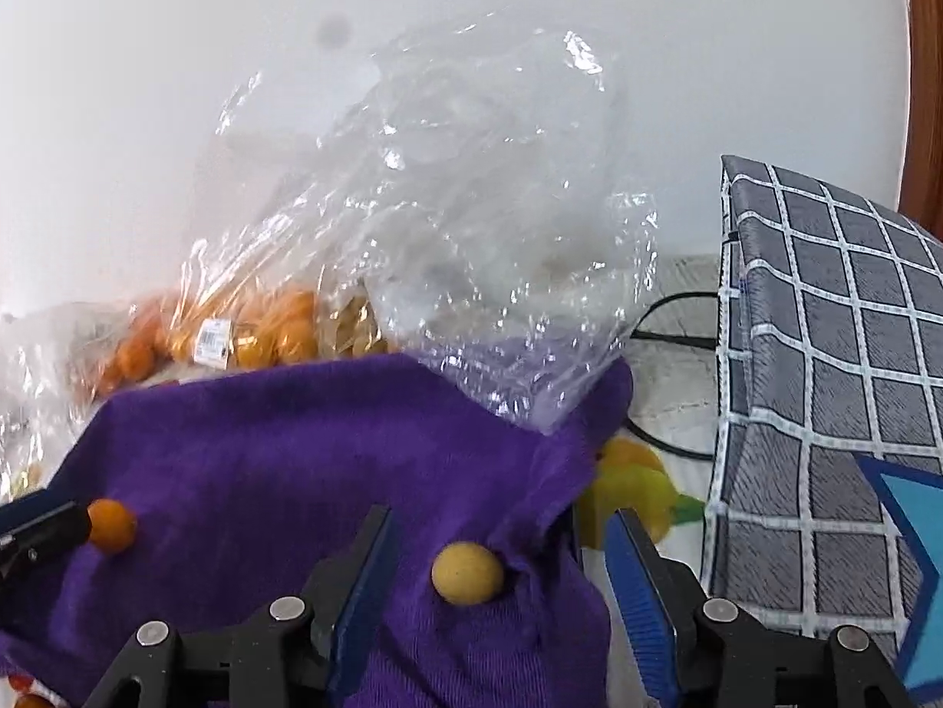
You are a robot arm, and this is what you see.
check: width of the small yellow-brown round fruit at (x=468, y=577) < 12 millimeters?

no

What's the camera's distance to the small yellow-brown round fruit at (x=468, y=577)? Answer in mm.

About 157 millimeters from the camera.

